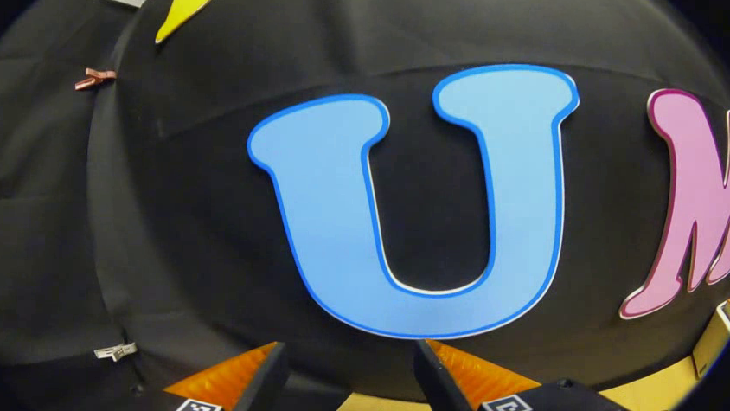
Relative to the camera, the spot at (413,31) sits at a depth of 19.8 cm.
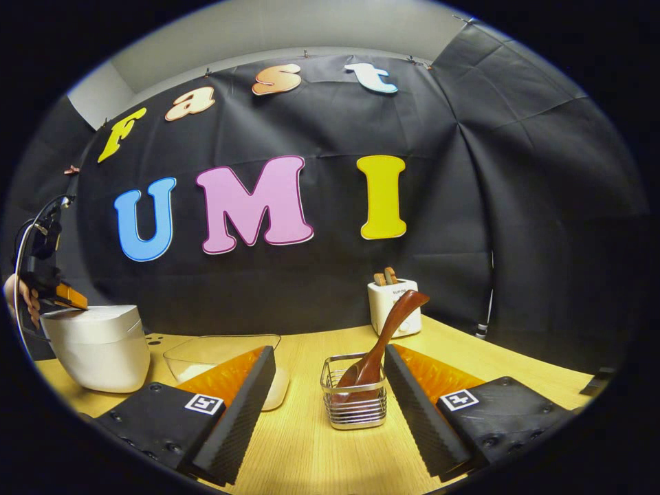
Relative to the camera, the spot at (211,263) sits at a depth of 64.5 cm.
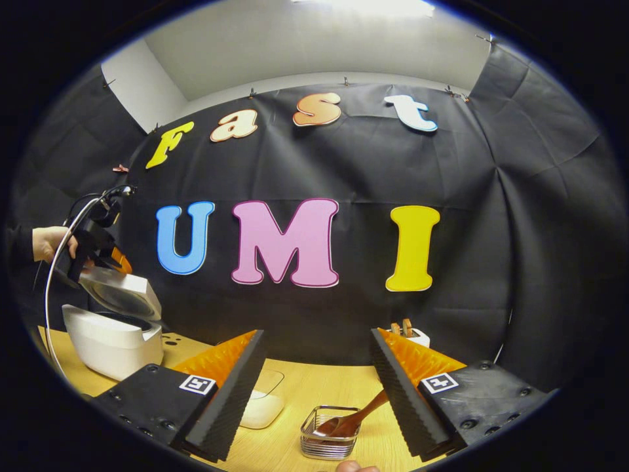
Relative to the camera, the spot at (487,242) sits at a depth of 52.9 cm.
